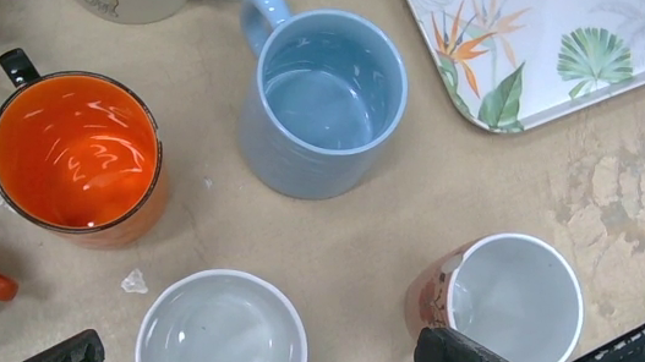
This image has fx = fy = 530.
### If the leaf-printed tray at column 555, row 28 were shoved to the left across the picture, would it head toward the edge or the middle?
the middle

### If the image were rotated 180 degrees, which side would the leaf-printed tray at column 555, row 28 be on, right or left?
left

